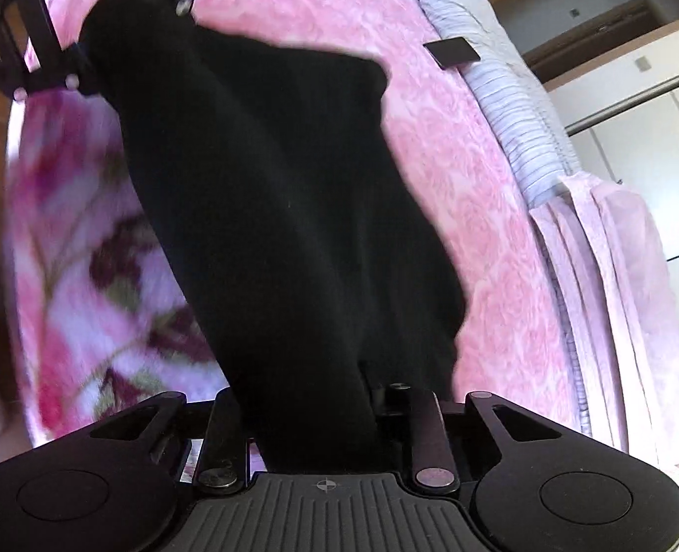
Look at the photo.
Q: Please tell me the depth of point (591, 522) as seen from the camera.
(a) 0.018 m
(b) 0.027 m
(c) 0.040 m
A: c
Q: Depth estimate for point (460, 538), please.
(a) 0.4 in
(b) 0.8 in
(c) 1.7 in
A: c
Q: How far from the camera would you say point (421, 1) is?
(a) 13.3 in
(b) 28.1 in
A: b
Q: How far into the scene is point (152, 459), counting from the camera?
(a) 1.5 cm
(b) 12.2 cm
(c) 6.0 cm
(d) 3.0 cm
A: c
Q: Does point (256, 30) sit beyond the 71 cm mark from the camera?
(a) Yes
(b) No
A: b
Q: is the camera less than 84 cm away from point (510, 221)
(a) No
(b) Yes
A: b
